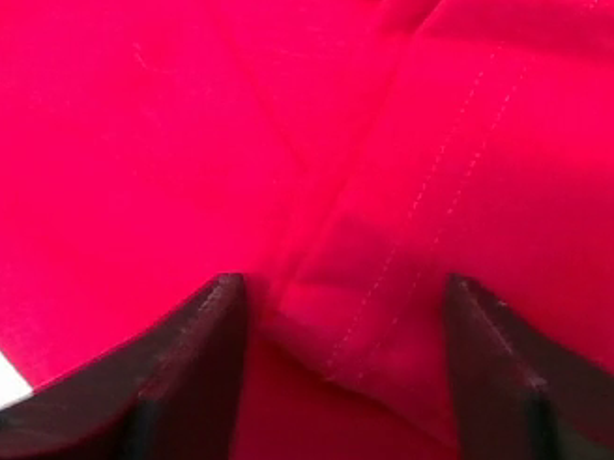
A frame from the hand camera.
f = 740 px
Tell me the gap between the fingertips and the crimson cloth located at x=570, y=23.
~6.8 cm
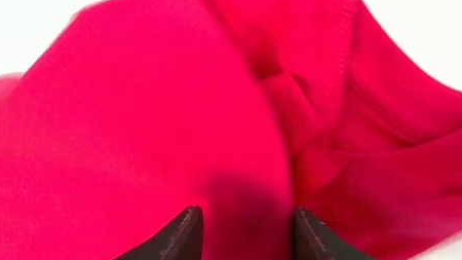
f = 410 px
Tell me the gap between the fingertips and the crimson cloth located at x=243, y=91.
~5.4 cm
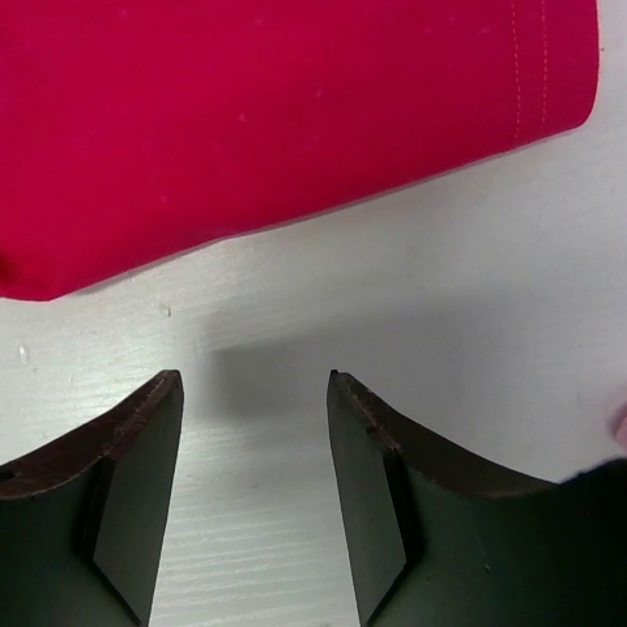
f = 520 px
Tell me the gap between the fingertips and the crimson cloth located at x=38, y=149.
~9.7 cm
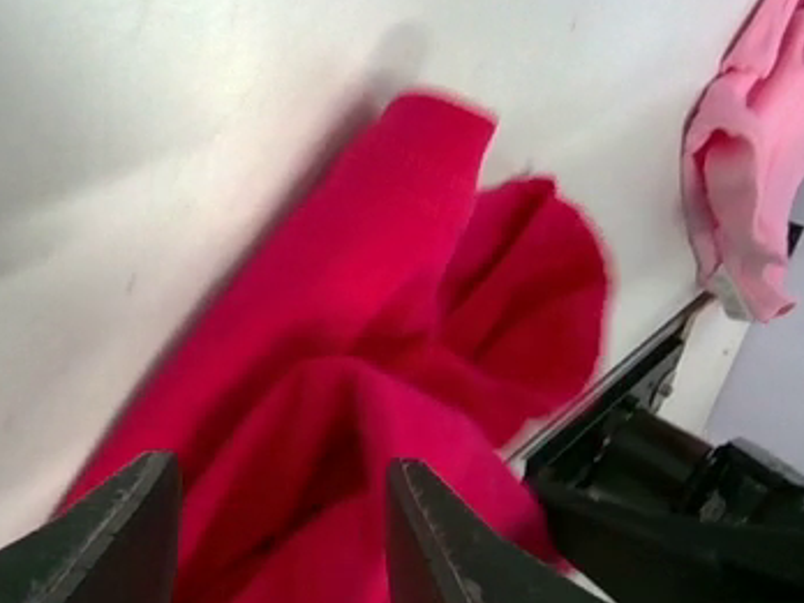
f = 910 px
Tell me the gap between the fingertips and the cloth located at x=414, y=315.
~11.5 cm
